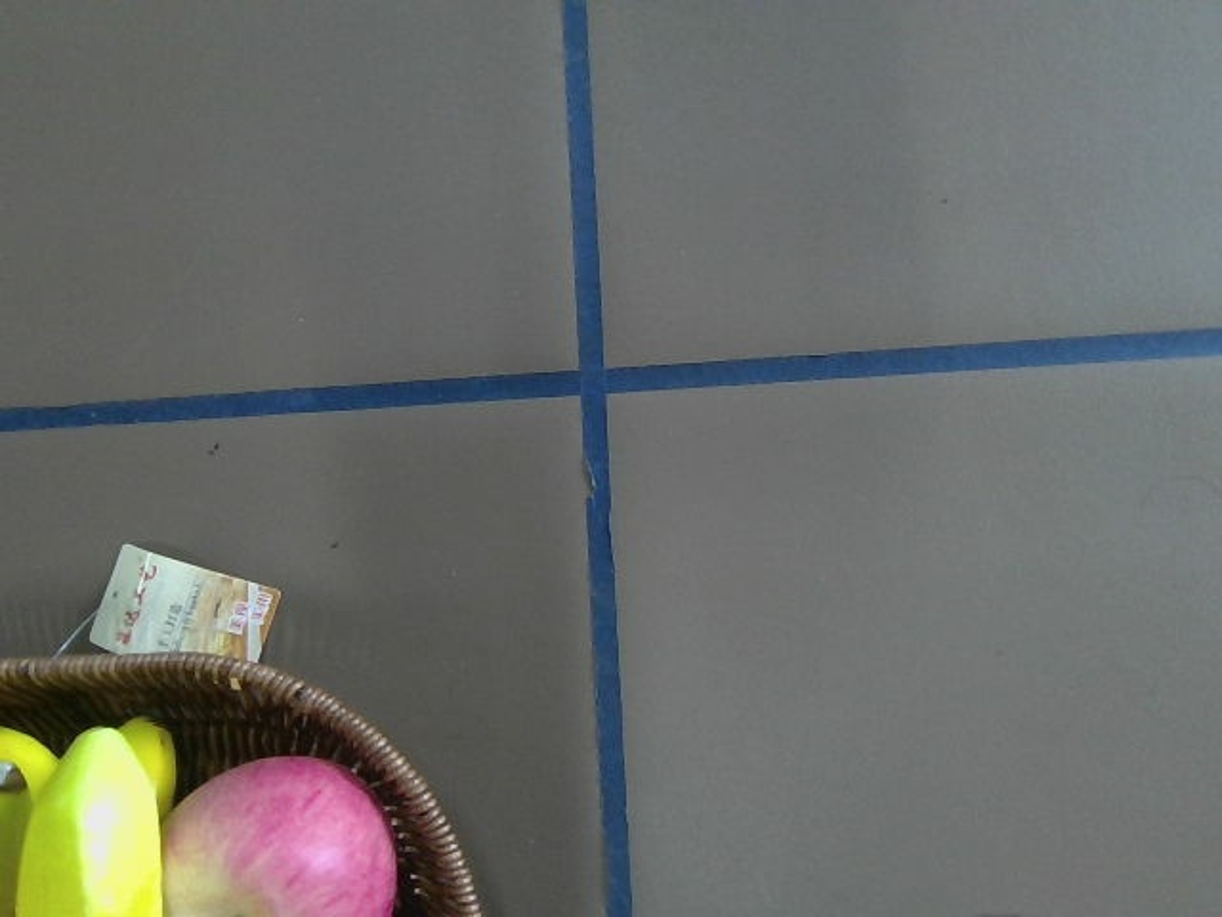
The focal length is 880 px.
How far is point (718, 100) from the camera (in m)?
0.349
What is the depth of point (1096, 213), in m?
0.335
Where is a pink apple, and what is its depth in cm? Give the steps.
Location: (287, 835)
Edges: (163, 836), (392, 836)
Size in pixels = 392 − 163 = 229 px
Physical size ≈ 7.3 cm
Distance = focal length × physical size ÷ size in pixels = 880 × 7.3 ÷ 229 = 28.1 cm
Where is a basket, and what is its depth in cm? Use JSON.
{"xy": [231, 711], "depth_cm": 34.3}
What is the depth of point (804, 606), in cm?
34.3
